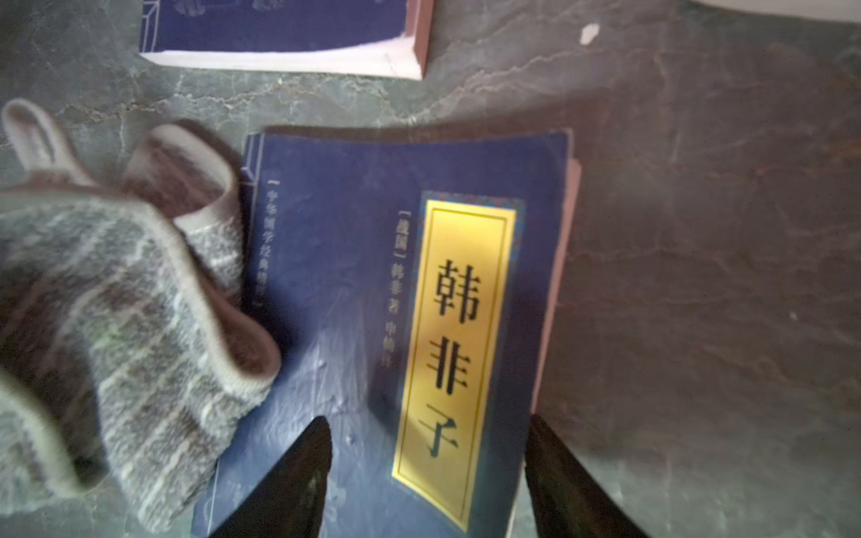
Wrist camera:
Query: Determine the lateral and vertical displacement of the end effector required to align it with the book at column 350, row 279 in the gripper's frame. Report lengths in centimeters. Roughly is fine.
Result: left by 3 centimeters; up by 3 centimeters
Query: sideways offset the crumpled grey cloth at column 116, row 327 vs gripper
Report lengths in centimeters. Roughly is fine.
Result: left by 12 centimeters
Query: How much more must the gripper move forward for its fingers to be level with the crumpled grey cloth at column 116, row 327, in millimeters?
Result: 31 millimeters
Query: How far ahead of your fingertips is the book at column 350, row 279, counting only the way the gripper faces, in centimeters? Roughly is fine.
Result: 4 centimeters
